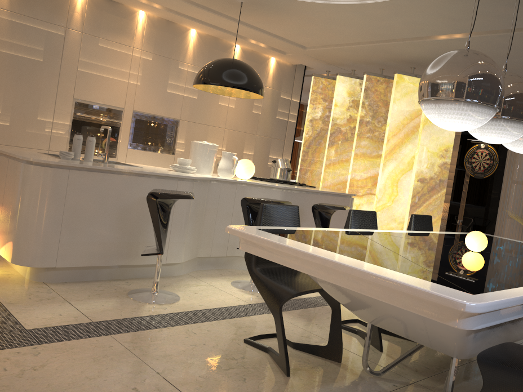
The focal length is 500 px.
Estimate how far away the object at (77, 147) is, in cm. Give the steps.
Endpoints: (78, 133), (75, 160)
True size ≈ 21.1 cm
Size in pixels = √((78 - 75)² + (160 - 133)²) = 27 px
Depth = focal length × true size / size in pixels = 500 × 21.1 / 27 = 390.7 cm
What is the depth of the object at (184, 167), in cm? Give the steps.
Endpoints: (170, 166), (195, 168)
True size ≈ 24.4 cm
Size in pixels = √((195 - 170)² + (168 - 166)²) = 25 px
Depth = focal length × true size / size in pixels = 500 × 24.4 / 25 = 488.0 cm
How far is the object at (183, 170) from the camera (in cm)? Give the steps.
Endpoints: (170, 168), (196, 169)
True size ≈ 24.8 cm
Size in pixels = √((196 - 170)² + (169 - 168)²) = 26 px
Depth = focal length × true size / size in pixels = 500 × 24.8 / 26 = 476.9 cm
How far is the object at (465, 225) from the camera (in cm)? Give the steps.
Endpoints: (454, 219), (473, 219)
True size ≈ 33.8 cm
Size in pixels = 473 - 454 = 19 px
Depth = focal length × true size / size in pixels = 500 × 33.8 / 19 = 889.5 cm
